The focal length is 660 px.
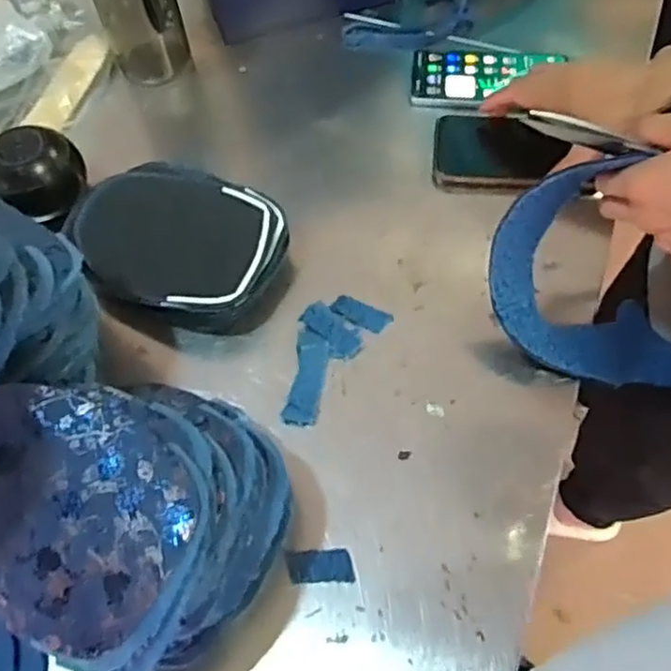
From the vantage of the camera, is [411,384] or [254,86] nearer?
[411,384]

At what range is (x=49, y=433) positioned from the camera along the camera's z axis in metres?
0.379

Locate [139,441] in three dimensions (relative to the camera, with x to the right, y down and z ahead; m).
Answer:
(-0.109, 0.059, 0.373)

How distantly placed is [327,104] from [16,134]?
0.289 m

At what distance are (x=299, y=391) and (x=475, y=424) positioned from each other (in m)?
0.134

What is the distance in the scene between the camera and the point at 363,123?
2.133 ft

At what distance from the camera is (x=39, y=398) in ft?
1.264

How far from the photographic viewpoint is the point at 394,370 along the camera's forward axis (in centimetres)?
52.0

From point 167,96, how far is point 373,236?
0.990 ft

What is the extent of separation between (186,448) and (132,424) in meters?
0.033

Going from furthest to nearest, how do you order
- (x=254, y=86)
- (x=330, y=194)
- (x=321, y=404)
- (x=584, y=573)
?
(x=584, y=573) > (x=254, y=86) > (x=330, y=194) > (x=321, y=404)

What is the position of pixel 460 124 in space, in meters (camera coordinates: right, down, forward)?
(0.121, -0.204, 0.630)

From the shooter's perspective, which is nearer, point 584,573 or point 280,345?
point 280,345

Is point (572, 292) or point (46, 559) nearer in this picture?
point (46, 559)

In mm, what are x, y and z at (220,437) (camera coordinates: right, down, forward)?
(-69, 61, 407)

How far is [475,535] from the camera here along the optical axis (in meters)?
0.456

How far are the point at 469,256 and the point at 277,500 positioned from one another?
0.862ft

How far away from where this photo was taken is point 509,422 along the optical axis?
19.37 inches

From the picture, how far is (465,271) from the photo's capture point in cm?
54.9

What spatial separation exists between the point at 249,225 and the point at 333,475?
0.208 m

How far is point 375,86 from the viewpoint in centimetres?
67.1

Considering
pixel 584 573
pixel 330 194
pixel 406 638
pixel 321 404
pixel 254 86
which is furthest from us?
pixel 584 573

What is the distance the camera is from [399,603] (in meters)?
0.443
